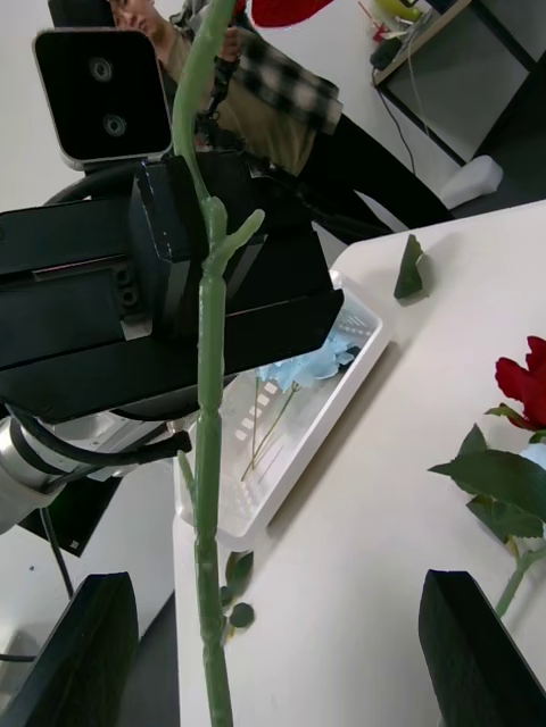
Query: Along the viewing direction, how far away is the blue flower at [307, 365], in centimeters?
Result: Approximately 59.9 centimeters.
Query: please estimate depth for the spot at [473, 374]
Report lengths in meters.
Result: 0.422 meters.
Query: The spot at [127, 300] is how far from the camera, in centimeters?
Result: I'd estimate 13.9 centimeters.
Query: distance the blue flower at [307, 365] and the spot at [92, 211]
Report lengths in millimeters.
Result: ~474 millimeters
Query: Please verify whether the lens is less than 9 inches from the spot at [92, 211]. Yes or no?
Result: Yes
